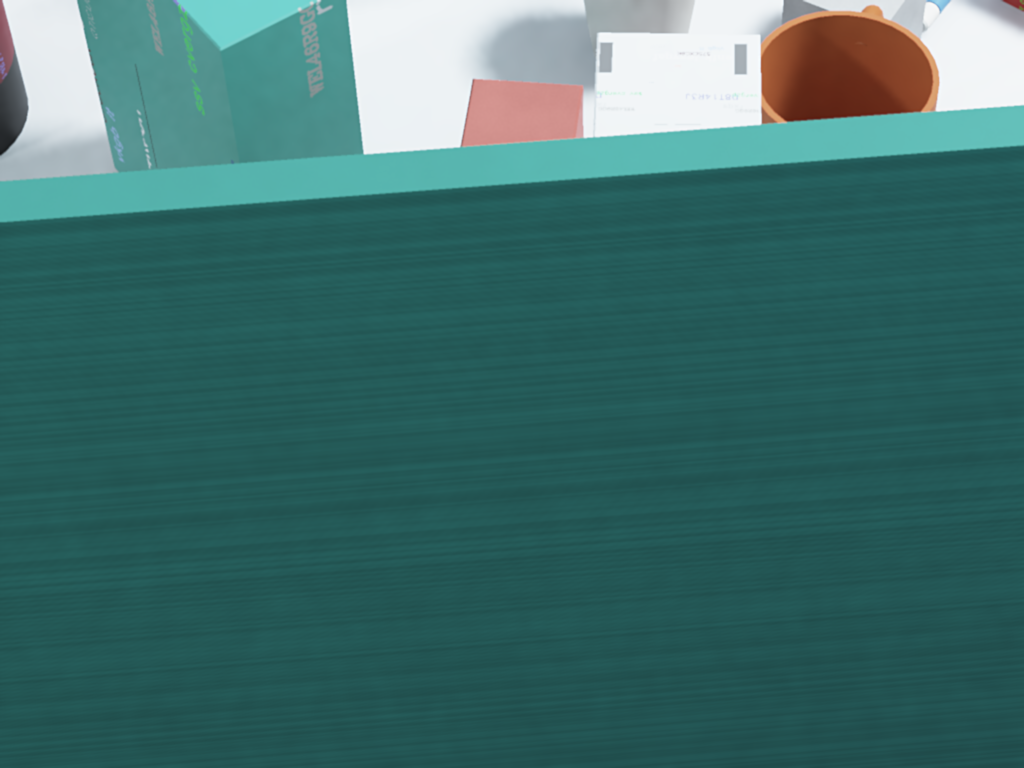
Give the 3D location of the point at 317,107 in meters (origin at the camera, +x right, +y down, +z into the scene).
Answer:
(-0.082, -0.117, 1.071)

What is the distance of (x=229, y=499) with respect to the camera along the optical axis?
104.7cm

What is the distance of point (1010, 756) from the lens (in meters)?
1.267

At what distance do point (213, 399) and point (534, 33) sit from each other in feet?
1.209

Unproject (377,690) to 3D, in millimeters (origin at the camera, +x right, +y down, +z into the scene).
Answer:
(-62, 142, 1174)

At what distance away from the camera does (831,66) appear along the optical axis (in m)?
1.166

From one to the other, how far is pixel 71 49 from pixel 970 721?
562mm

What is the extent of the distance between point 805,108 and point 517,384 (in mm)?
262

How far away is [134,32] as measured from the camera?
1.099 meters

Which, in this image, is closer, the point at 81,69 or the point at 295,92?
the point at 295,92

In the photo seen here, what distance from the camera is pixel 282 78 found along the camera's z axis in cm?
104.6

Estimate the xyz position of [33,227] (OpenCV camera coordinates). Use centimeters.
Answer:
(-17.1, -5.6, 90.8)

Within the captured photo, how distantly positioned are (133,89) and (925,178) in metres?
0.394

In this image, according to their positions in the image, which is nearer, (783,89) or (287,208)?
(287,208)

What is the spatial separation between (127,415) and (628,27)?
0.362 meters

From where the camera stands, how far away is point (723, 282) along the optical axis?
0.961 m

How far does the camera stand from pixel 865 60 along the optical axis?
1.159m

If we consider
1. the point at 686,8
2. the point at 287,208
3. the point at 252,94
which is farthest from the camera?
the point at 686,8

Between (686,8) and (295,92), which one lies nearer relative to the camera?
(295,92)

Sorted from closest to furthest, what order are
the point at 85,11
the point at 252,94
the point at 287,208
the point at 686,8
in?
the point at 287,208 < the point at 252,94 < the point at 85,11 < the point at 686,8

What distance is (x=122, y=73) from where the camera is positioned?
3.759ft

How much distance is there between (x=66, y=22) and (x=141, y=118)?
171mm

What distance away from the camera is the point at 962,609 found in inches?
45.50
